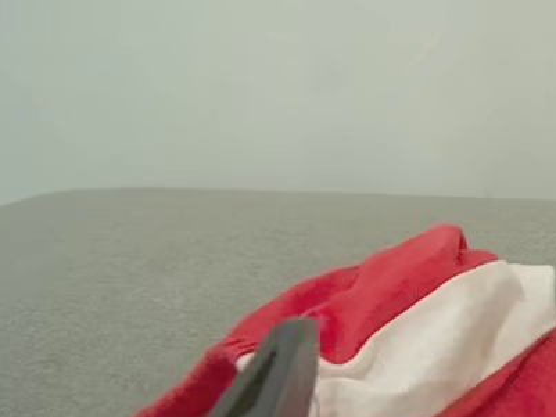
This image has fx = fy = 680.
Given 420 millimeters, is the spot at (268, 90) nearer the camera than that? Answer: No
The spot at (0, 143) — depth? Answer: 1047 millimeters
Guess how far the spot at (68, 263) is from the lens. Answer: 505 millimeters
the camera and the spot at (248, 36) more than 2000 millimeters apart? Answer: No
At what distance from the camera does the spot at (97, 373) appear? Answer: 354 millimeters
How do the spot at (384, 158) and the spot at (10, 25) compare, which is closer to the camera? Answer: The spot at (384, 158)
